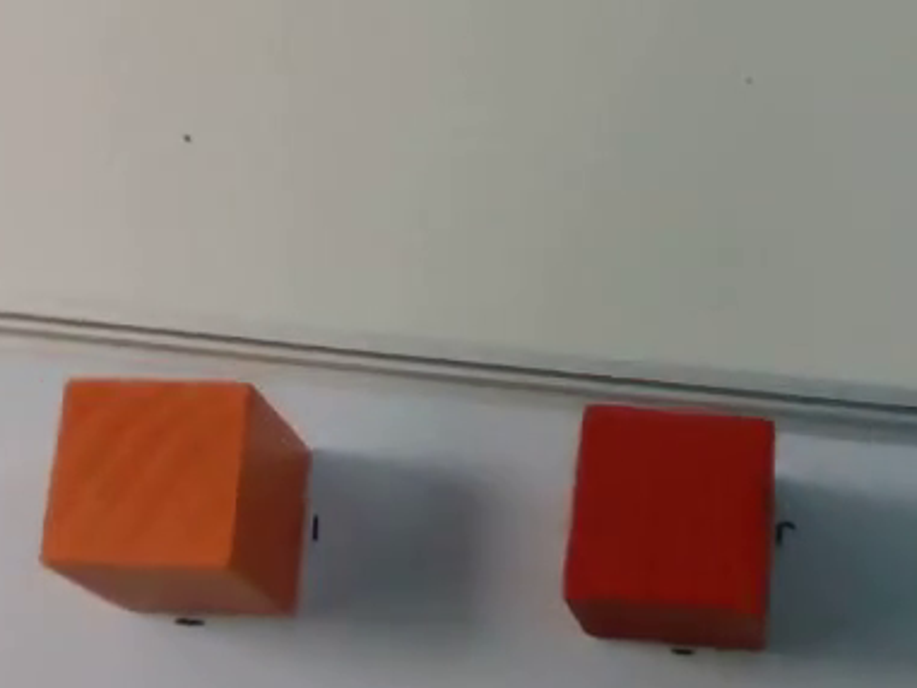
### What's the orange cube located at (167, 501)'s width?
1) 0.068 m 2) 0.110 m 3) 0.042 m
1

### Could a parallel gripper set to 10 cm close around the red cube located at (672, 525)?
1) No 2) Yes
2

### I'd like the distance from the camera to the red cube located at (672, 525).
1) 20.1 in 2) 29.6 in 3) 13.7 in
3

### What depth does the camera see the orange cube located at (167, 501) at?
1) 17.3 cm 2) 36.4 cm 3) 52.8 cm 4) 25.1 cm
2

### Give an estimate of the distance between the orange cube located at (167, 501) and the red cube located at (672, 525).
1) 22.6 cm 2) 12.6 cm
2

